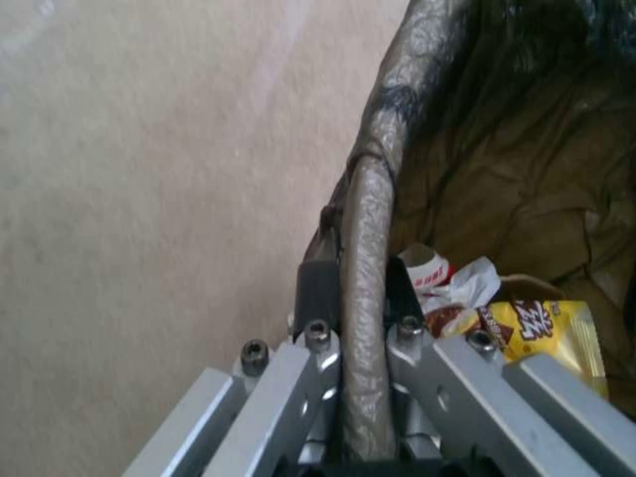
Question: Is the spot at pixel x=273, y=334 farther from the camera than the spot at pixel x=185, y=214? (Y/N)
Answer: N

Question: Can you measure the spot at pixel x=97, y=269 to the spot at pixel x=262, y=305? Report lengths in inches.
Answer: 9 inches

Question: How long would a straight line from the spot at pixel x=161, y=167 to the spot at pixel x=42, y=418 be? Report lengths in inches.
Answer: 12 inches

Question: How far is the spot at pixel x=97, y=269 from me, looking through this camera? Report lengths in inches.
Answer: 18 inches

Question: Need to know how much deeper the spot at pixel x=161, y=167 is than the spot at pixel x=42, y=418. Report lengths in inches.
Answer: 8 inches

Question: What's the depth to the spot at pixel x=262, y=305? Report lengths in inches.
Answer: 17 inches

